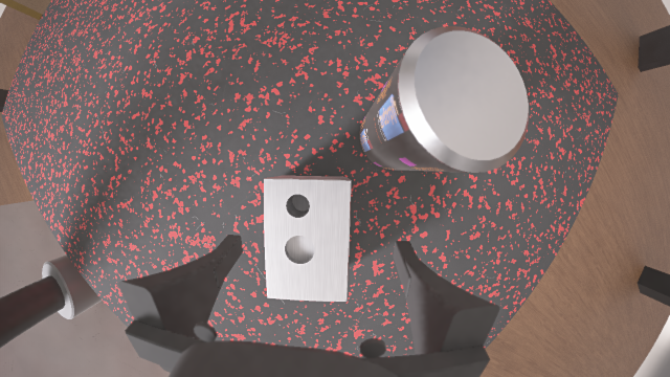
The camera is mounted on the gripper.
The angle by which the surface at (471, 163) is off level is 43°.
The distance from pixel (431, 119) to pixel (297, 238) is 0.111 m.
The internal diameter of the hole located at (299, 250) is 0.018 m.
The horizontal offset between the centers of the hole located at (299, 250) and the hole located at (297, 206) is 0.026 m.
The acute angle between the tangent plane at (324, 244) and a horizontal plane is 0°.
